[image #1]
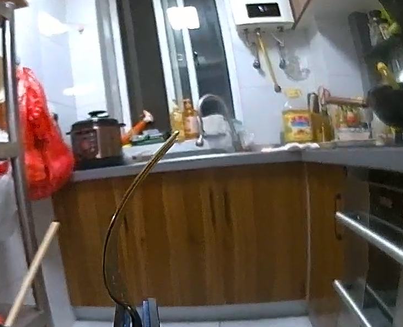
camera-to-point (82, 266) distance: 1.54 metres.
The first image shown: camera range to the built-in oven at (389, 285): 0.64 metres.
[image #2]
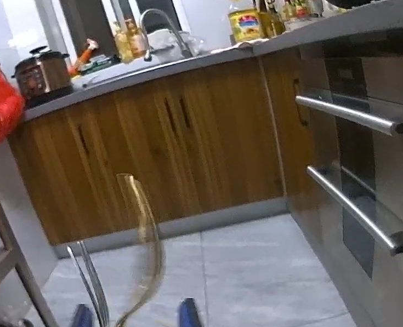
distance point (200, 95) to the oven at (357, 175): 0.84 metres.
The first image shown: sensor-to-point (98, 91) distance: 1.92 metres.
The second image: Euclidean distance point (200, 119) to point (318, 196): 0.62 metres.
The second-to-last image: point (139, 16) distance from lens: 2.17 metres.
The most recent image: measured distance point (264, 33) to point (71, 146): 1.11 metres.
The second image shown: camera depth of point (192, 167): 1.51 metres.
